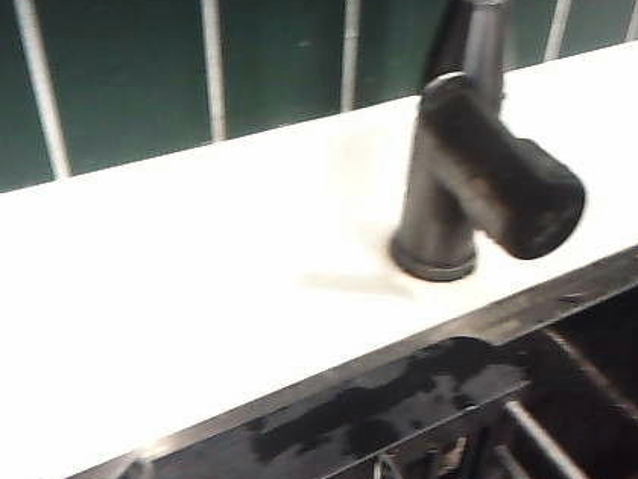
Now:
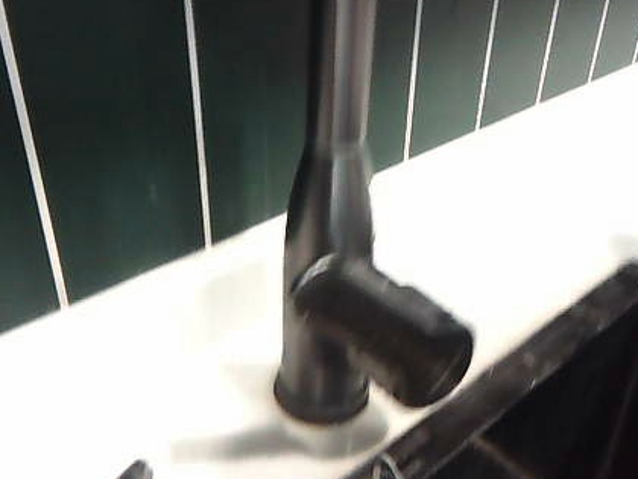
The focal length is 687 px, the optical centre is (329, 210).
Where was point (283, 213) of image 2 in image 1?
[419, 91]
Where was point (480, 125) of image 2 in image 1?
[635, 37]
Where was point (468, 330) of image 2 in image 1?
[581, 183]
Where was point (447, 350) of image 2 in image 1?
[558, 202]
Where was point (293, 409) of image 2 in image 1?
[405, 263]
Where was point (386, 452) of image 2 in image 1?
[487, 309]
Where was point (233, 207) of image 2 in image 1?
[373, 75]
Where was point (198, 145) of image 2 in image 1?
[349, 6]
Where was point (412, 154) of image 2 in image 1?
[559, 55]
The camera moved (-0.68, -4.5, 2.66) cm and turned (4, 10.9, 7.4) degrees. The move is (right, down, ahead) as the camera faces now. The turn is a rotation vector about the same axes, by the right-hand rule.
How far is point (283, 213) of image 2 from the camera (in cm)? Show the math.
Match in image 1: (419, 91)
Lens distortion: small
Without the rotation = (419, 91) rotated by (-4, -10.9, -7.4) degrees = (275, 138)
Shift in y = 138 − 213 = -75 px
Pixels from centre = 138 − 210 = -72 px
Depth = (focal length × move down − pixels from centre × move ahead) / shift = (687 × (-4.5) − (-72) × 2.66) / (-75) = (-3091.5 − (-191.52)) / (-75) = -2899.98 / (-75) = 38.7 cm
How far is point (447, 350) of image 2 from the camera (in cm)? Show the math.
Match in image 1: (558, 202)
Lens distortion: small
Without the rotation = (558, 202) rotated by (-4, -10.9, -7.4) degrees = (420, 229)
Shift in y = 229 − 350 = -121 px
Pixels from centre = 229 − 210 = 19 px
Depth = (focal length × move down − pixels from centre × move ahead) / shift = (687 × (-4.5) − 19 × 2.66) / (-121) = (-3091.5 − 50.54) / (-121) = -3142.04 / (-121) = 26.0 cm
